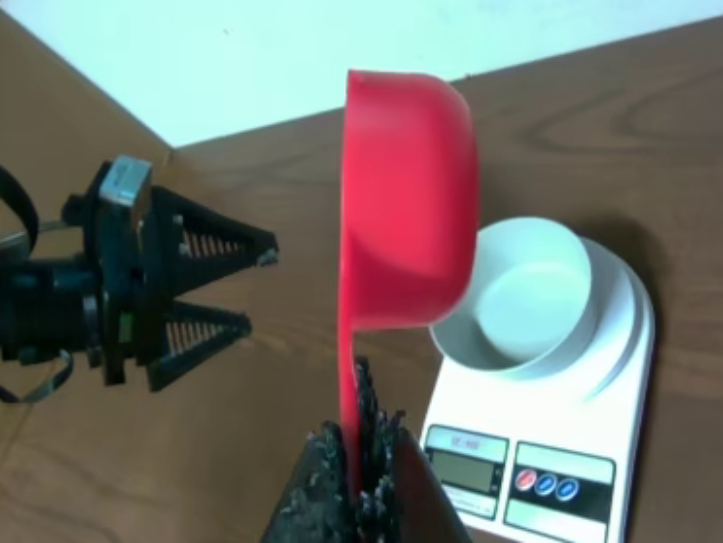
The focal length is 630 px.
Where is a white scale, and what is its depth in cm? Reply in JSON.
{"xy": [527, 440], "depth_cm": 43.2}
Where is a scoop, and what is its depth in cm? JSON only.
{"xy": [411, 148], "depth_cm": 10.2}
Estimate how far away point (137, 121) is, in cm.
109.2
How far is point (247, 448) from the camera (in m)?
0.624
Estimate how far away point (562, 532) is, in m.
0.392
